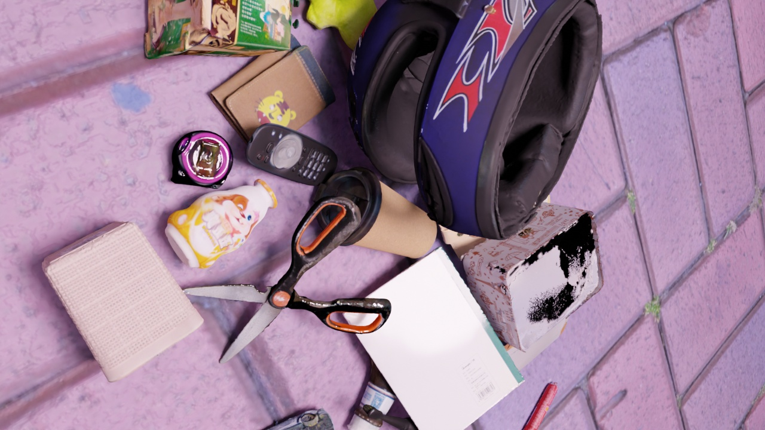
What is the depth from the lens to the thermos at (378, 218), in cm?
64.9
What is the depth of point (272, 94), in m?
0.576
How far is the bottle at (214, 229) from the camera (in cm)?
55.0
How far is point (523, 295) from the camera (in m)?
0.710
